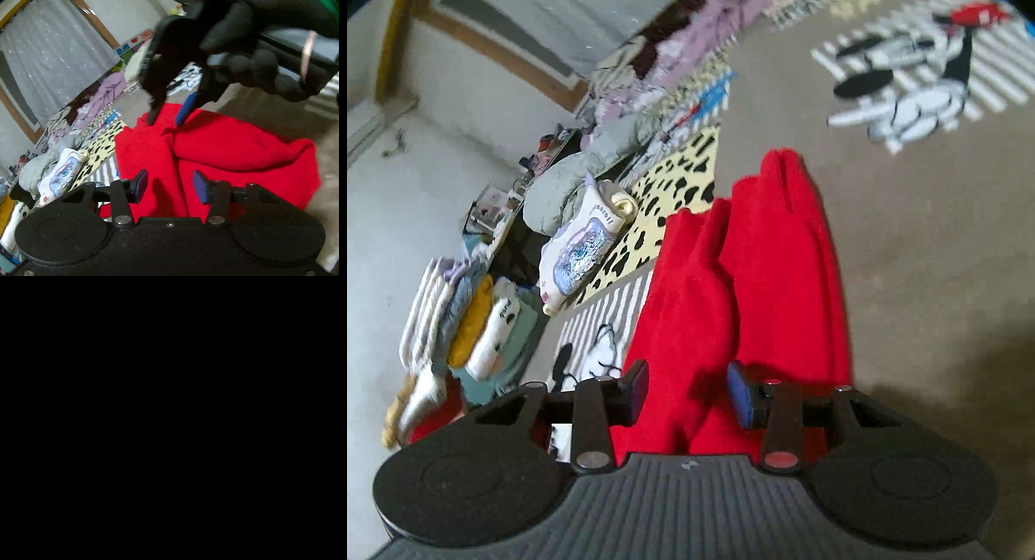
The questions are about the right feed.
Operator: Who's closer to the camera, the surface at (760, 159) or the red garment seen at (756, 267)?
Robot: The red garment seen at (756, 267) is closer.
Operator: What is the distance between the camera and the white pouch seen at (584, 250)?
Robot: Somewhere near 480 mm.
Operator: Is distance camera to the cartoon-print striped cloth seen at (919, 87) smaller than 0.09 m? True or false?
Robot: false
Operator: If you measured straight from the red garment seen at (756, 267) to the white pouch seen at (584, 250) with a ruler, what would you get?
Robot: Looks like 351 mm.
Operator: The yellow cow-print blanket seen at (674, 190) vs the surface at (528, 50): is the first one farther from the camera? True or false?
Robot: false
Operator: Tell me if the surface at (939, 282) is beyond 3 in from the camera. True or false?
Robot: true
